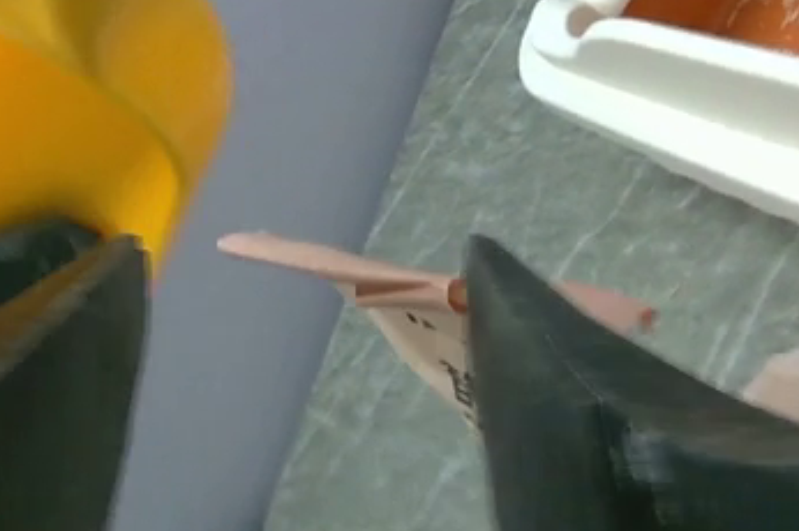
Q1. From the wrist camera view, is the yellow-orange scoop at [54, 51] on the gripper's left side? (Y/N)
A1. Y.

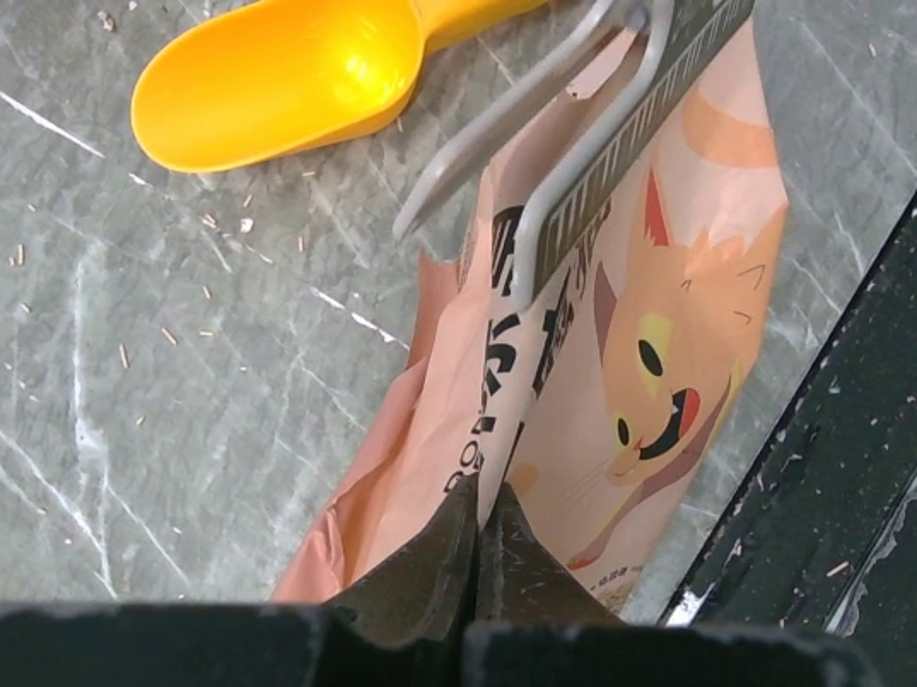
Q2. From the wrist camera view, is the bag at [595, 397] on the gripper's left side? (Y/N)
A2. N.

